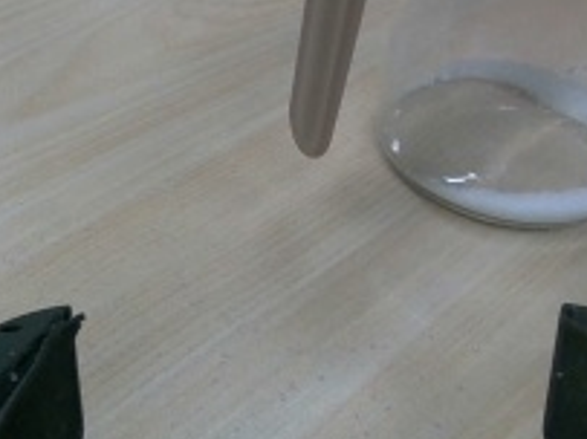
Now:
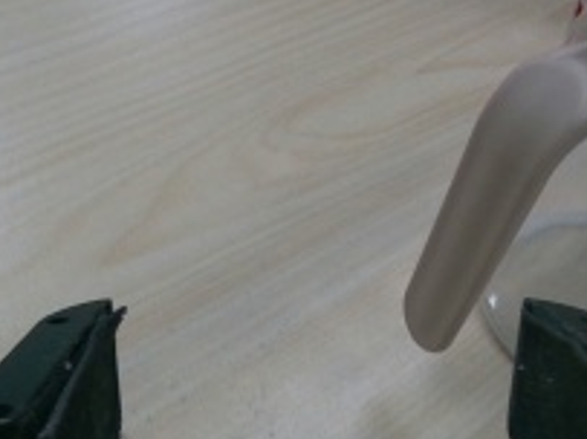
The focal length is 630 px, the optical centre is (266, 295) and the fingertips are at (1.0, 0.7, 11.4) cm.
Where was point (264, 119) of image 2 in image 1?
out of view
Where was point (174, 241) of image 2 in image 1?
[85, 97]
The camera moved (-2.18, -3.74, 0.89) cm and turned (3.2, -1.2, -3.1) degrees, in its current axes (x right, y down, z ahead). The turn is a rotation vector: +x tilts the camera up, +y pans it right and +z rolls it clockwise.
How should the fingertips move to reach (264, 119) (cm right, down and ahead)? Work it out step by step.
In image 1: out of view, so can't triangulate
Estimated depth: about 23.4 cm
Right of the camera = (x - centre x) * depth / focal length = (264 - 266) * 23.4 / 630 = -0.1 cm
Down from the camera = (y - centre y) * depth / focal length = (119 - 295) * 23.4 / 630 = -6.5 cm
Offset = (right, down, depth) - fingertips = (-0.1, -6.5, 23.4) - (1.0, 0.7, 11.4) = (-1.1, -7.2, 12.0) cm
Between the fingers? no
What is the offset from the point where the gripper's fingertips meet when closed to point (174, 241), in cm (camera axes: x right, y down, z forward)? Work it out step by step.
In image 1: (85, 97)
Lens distortion: small
With the camera's turn undone = (85, 97) rotated by (-3.2, 1.2, 3.1) degrees = (112, 127)
Disparity in y = 127 - 241 = -114 px
Pixels from centre = 127 - 295 = -168 px
Depth = (focal length * move down - pixels from centre * move ahead) / disparity = (630 * (-3.74) - (-168) * 0.89) / (-114) = (-2356.2 - (-149.52)) / (-114) = -2206.68 / (-114) = 19.4 cm
Right of the camera = (x - centre x) * depth / focal length = (174 - 266) * 19.4 / 630 = -2.8 cm
Down from the camera = (y - centre y) * depth / focal length = (241 - 295) * 19.4 / 630 = -1.7 cm
Offset = (right, down, depth) - fingertips = (-2.8, -1.7, 19.4) - (1.0, 0.7, 11.4) = (-3.8, -2.4, 8.0) cm
Between the fingers? no
